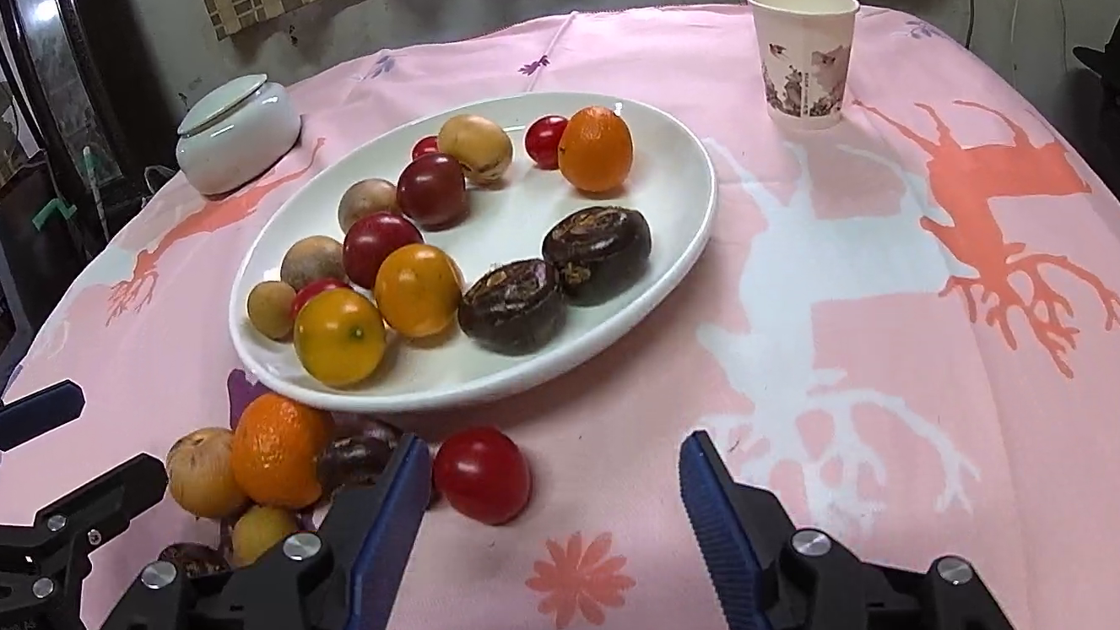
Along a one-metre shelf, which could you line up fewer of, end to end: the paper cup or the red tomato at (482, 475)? the paper cup
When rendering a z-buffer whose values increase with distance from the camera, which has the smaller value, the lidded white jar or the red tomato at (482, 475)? the red tomato
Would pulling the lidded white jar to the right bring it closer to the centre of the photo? yes
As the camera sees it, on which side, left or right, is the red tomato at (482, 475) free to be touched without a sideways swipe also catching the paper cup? left
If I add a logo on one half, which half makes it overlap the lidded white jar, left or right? left
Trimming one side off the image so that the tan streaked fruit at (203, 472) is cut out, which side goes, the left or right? left
